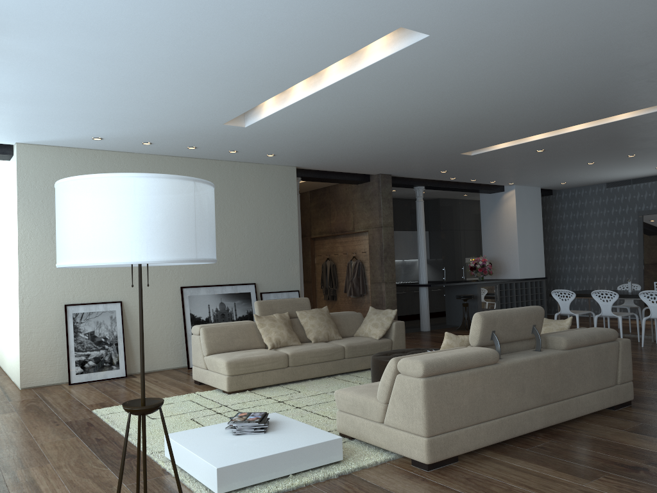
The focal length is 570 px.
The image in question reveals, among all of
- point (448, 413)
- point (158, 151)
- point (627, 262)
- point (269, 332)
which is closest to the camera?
point (448, 413)

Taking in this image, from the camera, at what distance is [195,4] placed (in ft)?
11.7

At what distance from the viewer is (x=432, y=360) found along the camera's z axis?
370 cm

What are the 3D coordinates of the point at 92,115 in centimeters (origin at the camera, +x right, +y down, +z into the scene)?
(-245, -136, 592)

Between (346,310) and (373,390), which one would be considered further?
(346,310)

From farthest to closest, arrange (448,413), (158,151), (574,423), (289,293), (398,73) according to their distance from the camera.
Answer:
1. (289,293)
2. (158,151)
3. (398,73)
4. (574,423)
5. (448,413)

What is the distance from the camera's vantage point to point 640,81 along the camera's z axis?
5.46m

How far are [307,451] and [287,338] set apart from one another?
10.6 feet

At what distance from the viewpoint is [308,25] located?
3.94 meters

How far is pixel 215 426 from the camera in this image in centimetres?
418

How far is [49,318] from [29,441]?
273 cm

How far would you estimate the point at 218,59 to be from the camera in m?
4.50

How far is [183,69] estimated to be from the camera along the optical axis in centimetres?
468

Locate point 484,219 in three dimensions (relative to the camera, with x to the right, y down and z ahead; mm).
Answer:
(3625, -618, 13200)

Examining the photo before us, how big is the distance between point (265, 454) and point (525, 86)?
416 cm

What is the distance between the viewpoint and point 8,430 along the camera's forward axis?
500cm

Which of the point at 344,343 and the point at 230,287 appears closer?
the point at 344,343

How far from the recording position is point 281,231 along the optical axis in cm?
905

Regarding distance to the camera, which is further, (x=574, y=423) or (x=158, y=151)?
(x=158, y=151)

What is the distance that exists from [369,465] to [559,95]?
165 inches

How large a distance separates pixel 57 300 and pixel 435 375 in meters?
5.34

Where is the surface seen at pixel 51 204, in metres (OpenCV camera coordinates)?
(-3.48, -0.53, 7.15)

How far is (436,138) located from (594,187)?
7.03m
